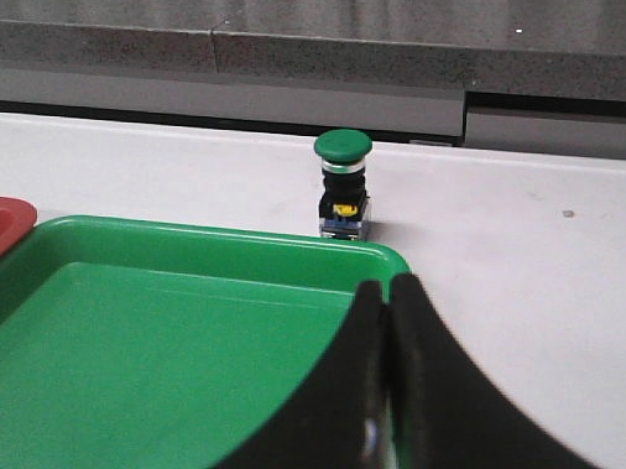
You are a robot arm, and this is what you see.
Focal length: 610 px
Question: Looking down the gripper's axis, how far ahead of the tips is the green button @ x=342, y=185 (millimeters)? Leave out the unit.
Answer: 268

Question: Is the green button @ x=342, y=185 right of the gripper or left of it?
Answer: left

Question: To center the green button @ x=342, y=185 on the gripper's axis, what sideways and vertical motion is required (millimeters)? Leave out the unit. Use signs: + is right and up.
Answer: [-31, -85]

